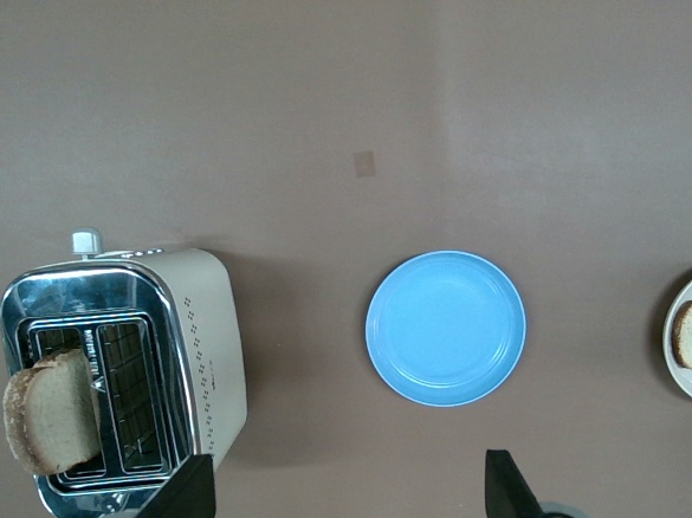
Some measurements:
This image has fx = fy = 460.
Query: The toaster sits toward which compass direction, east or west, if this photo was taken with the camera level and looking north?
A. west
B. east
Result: A
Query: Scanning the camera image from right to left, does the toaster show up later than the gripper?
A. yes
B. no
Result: A
